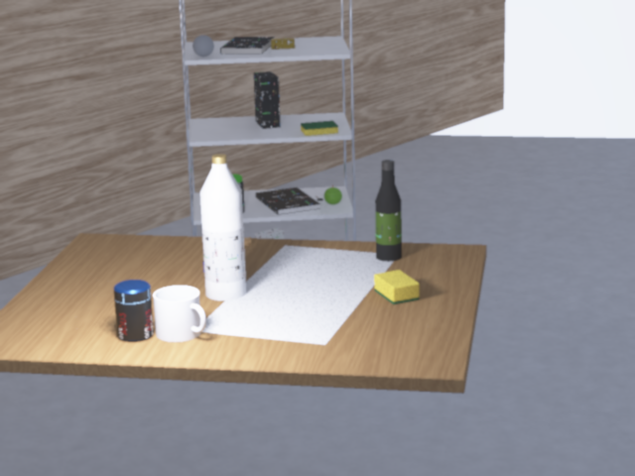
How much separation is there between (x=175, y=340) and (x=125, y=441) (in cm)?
146.7

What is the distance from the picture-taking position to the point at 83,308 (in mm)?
3020

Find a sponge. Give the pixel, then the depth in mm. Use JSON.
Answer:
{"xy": [396, 287], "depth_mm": 2986}

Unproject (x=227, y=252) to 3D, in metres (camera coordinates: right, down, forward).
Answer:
(-0.191, 0.031, 3.010)

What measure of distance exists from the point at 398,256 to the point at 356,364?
23.79 inches

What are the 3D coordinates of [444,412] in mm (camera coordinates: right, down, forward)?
(390, 536, 4348)

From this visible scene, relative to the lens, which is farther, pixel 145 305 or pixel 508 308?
pixel 508 308

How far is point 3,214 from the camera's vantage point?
553.9 cm

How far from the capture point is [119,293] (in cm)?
280.5

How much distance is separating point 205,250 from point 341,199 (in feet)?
5.55

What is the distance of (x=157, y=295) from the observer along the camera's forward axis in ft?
9.39

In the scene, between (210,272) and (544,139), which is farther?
(544,139)

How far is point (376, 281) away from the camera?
3.06 metres

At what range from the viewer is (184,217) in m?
6.31

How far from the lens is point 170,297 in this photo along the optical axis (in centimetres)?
289.1

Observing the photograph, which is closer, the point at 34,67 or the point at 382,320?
the point at 382,320

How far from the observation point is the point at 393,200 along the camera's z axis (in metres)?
3.21

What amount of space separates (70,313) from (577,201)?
12.495 ft
